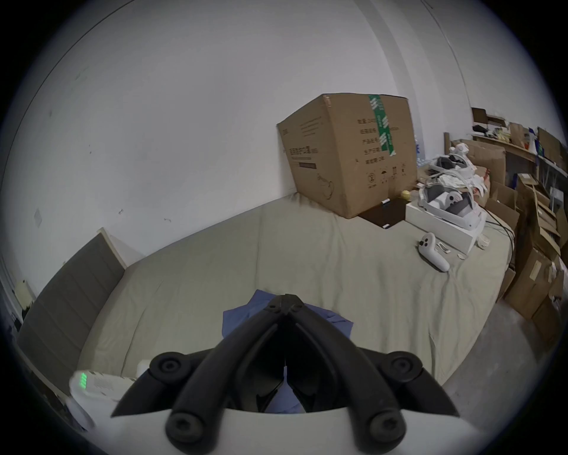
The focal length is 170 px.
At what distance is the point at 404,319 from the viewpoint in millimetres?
249

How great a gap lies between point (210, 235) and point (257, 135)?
694 mm

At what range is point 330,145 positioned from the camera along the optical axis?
56.9 centimetres

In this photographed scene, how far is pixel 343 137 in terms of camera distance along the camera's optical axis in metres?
0.53

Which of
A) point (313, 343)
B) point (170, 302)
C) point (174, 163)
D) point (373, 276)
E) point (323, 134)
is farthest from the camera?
point (174, 163)

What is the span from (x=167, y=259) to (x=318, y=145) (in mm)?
989

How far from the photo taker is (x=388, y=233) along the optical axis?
1.635ft

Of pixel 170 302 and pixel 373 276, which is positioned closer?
pixel 373 276

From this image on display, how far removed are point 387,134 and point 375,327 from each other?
718 mm

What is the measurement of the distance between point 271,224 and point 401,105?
888 millimetres

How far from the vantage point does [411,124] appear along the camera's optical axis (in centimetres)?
57.6

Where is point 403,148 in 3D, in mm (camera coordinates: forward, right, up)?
(611, 573, 378)

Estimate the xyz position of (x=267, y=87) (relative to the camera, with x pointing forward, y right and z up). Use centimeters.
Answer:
(86.0, -10.9, 93.0)

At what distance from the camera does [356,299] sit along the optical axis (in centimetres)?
33.7

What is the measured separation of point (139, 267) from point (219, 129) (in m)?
1.05

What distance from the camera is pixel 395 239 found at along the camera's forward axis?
1.518ft

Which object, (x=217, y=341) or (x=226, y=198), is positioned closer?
(x=217, y=341)

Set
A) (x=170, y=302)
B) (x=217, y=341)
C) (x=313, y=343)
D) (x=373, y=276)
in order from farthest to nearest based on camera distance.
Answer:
(x=170, y=302), (x=373, y=276), (x=217, y=341), (x=313, y=343)

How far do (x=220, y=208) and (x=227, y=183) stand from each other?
0.17 m

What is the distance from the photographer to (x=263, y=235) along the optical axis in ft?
2.42

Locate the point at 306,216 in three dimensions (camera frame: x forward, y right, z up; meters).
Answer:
(0.790, 0.107, 0.054)

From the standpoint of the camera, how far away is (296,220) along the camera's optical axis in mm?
776

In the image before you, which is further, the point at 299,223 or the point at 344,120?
the point at 299,223
